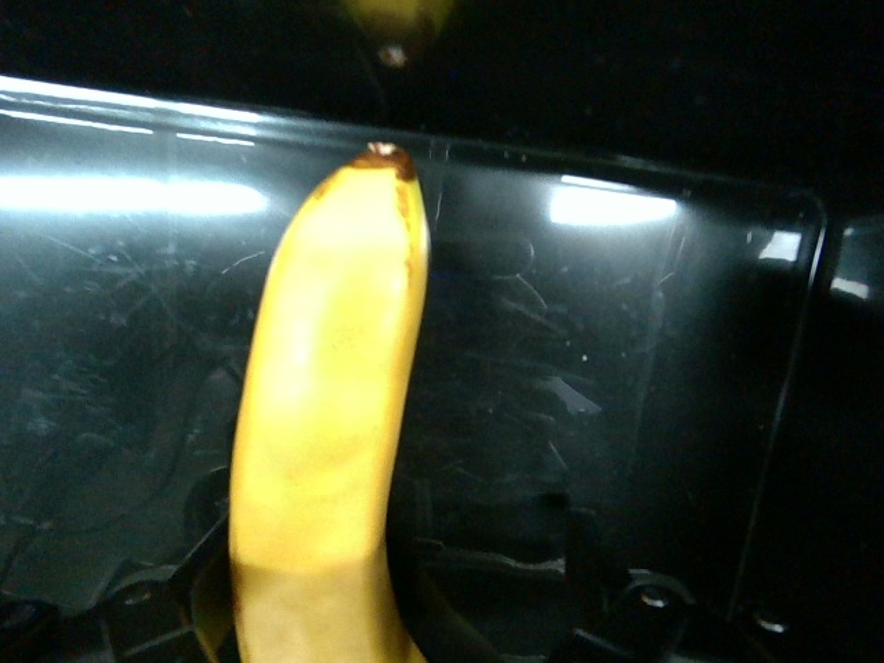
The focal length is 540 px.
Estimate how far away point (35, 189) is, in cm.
13.8
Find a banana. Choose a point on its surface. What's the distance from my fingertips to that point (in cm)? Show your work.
Where the fingertips would meet: pixel (412, 539), depth ≈ 16.4 cm
Banana: pixel (346, 289), depth ≈ 10.7 cm
Forward = object depth - fingertip depth = 10.7 - 16.4 = -5.7 cm
Right of the fingertips ≈ -1.0 cm
Down from the fingertips ≈ -7.2 cm
Distance = √(forward² + right² + down²) = √((-5.7)² + (-1.0)² + (-7.2)²) = 9.2 cm
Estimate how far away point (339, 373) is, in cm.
10.8
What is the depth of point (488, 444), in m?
0.150
